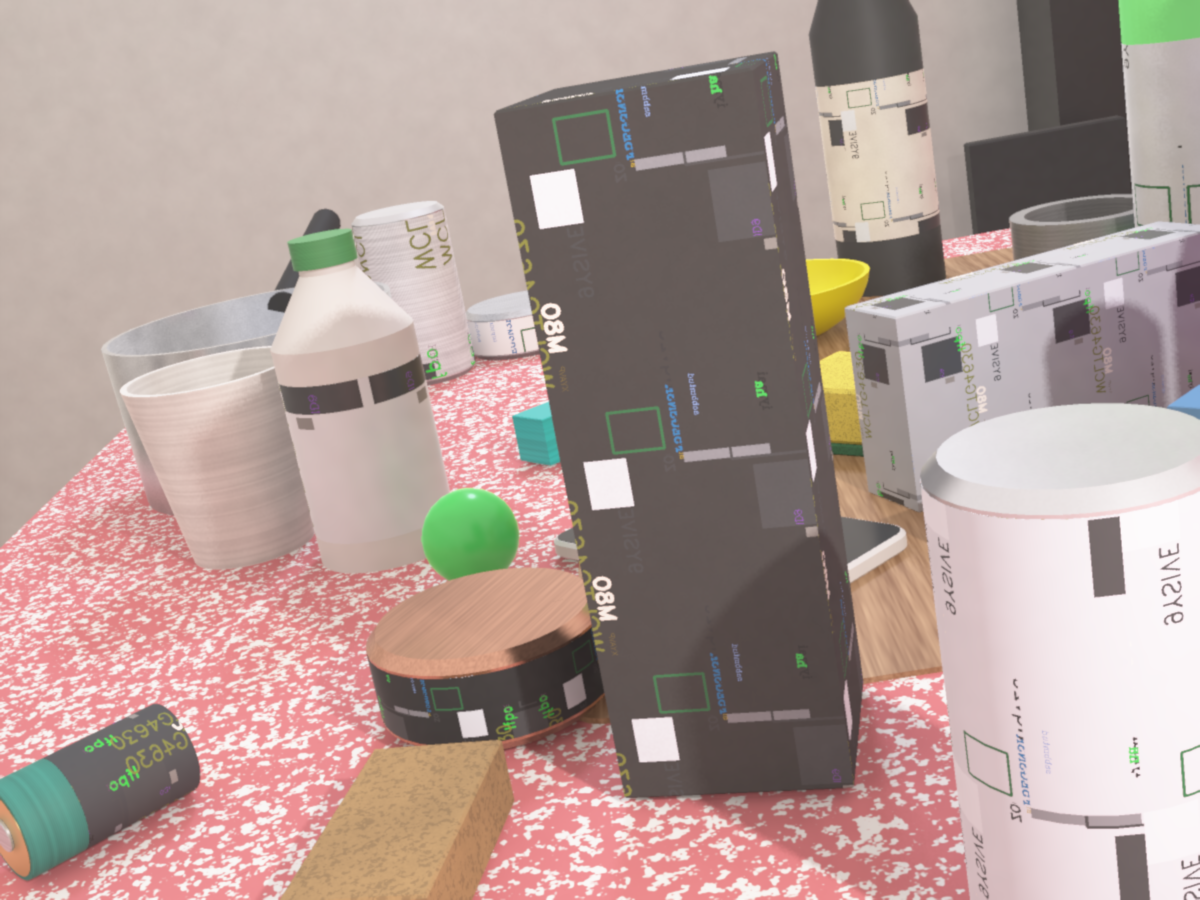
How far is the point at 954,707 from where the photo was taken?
0.339m

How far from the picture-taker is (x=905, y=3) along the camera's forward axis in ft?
3.326

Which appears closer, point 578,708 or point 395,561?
point 578,708

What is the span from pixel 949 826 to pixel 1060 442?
0.439 feet

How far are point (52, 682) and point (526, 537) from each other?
218 mm

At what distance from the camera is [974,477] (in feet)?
1.037

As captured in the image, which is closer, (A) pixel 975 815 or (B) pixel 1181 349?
(A) pixel 975 815

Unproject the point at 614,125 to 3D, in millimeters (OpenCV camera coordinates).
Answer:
(4, -85, 386)

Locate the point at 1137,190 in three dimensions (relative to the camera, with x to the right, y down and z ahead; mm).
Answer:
(324, -156, 891)

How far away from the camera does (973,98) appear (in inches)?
135.07

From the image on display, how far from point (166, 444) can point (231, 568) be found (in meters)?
0.071

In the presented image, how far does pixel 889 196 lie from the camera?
3.389 feet

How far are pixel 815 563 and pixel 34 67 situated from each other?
3098 millimetres

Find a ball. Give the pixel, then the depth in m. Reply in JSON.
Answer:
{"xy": [470, 534], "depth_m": 0.628}

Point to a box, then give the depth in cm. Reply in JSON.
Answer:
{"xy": [1024, 344], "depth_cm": 63.9}

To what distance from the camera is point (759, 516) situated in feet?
1.351

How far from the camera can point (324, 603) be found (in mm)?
664

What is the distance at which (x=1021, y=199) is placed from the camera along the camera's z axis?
311.9cm

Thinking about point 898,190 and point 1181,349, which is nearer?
point 1181,349
